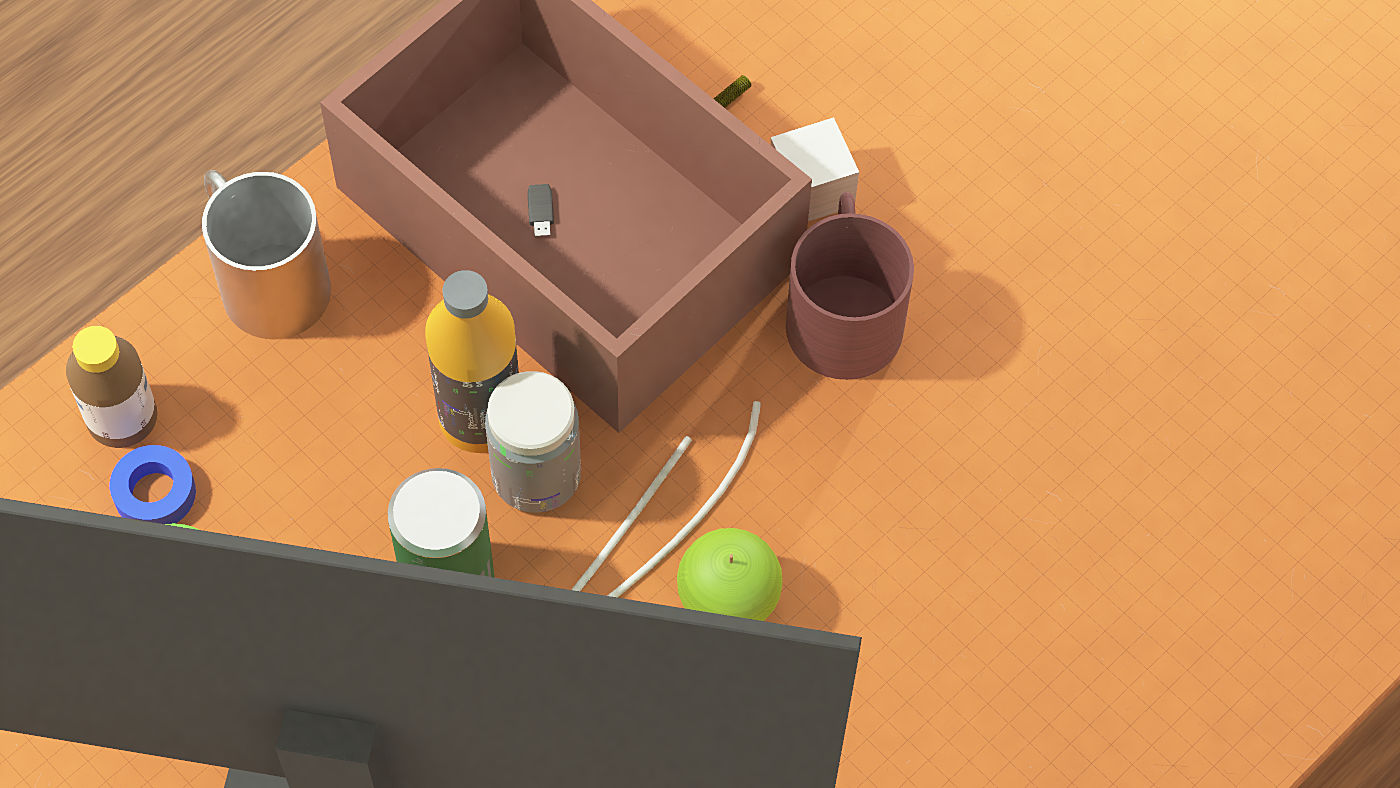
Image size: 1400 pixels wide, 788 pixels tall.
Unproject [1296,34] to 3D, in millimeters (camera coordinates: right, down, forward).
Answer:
(471, -284, 2208)

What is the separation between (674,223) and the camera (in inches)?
83.43

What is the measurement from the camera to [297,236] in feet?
6.842

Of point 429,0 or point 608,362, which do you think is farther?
point 429,0

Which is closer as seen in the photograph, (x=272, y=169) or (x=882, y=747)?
(x=882, y=747)

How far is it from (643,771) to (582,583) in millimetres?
354

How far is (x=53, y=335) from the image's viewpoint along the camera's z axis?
116.93 inches

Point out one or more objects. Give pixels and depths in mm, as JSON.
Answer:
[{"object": "bottle", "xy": [468, 357], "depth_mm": 1909}, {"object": "mug", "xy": [848, 285], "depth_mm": 2096}]

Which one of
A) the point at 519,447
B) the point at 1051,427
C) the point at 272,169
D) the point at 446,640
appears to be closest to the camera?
the point at 446,640

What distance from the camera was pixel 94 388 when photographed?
1.957 meters

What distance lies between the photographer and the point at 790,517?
2.015 meters

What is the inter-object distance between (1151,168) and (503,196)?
497mm

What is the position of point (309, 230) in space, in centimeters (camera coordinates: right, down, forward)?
(-28.7, -12.0, 205.9)

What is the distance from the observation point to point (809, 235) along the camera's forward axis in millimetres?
2018

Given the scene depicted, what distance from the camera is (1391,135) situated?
85.34 inches

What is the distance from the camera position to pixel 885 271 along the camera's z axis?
2.069 metres

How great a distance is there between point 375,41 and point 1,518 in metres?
1.749

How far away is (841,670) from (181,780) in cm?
64.8
